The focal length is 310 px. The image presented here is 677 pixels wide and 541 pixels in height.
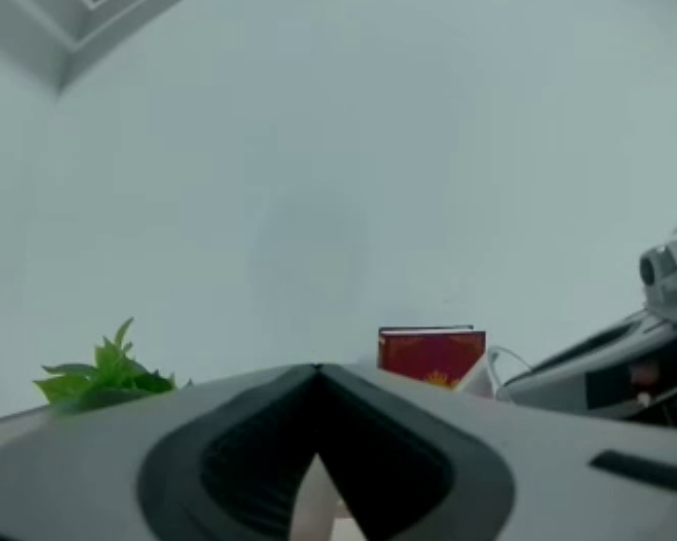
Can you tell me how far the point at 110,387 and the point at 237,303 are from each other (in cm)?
32.6

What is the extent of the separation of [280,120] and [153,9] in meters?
0.566

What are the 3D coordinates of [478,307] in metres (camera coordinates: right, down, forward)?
(0.280, 0.080, 0.608)

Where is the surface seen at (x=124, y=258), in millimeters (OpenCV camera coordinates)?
(-464, -13, 591)

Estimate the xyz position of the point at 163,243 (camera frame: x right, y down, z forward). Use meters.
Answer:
(-0.367, -0.047, 0.594)

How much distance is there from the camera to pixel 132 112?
590 millimetres

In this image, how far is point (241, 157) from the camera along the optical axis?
598 mm

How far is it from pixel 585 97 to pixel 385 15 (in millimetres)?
567

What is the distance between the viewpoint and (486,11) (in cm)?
61.0

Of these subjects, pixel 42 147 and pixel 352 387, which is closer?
pixel 352 387

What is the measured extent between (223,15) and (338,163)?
0.523m

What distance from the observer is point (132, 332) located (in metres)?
0.591

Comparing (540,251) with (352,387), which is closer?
(352,387)

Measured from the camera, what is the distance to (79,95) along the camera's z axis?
1.923 ft

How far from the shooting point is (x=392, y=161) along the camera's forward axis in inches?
23.81

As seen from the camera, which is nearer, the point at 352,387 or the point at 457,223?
the point at 352,387

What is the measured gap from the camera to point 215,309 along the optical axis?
59.7 centimetres

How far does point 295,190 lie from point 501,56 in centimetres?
61.4

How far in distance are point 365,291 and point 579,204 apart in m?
0.535

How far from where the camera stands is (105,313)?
0.590m

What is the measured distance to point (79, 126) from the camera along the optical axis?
587mm
